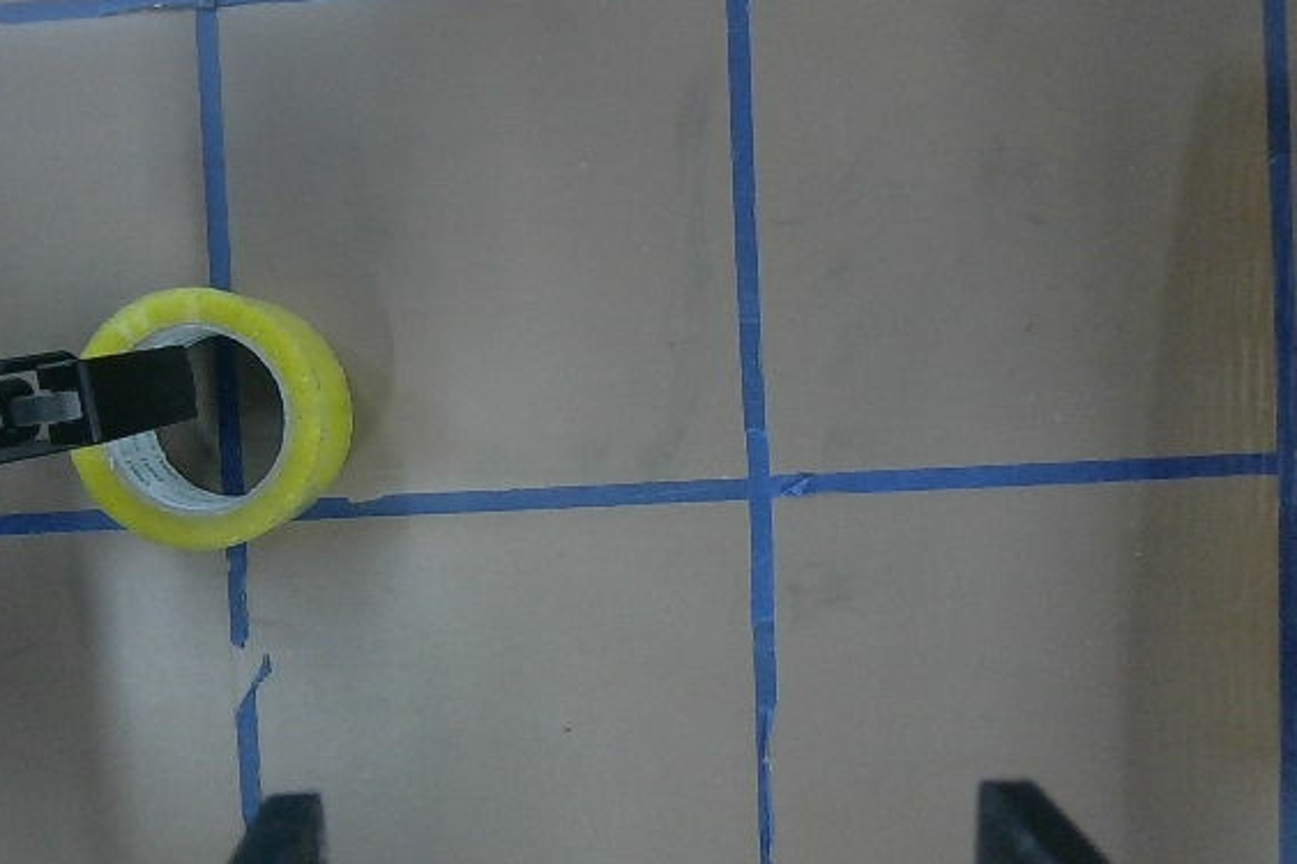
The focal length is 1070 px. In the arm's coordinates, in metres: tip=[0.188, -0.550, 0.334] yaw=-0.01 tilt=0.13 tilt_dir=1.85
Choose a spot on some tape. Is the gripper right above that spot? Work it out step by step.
Tape: pixel (132, 480)
Going straight down, the gripper lands at: (625, 564)
Gap right in the image ≈ -0.206 m
Gap up in the image ≈ 0.045 m
Image right, in the arm's axes = (cos(yaw), sin(yaw)) = (cos(-0.01), sin(-0.01)) = (1.000, -0.010)
Image up, in the arm's axes = (-sin(yaw), cos(yaw)) = (0.010, 1.000)
Move = gap right × image right + gap up × image up = -0.206 × (1.000, -0.010) + 0.045 × (0.010, 1.000) = (-0.206, 0.047) m
New position = tip + move = (0.188, -0.550) + (-0.206, 0.047) = (-0.018, -0.503) m
Length of the move = √((-0.206)² + 0.047²) = 0.211 m
Lined up (within 0.02 m)? 0.211 ≥ 0.02, so no
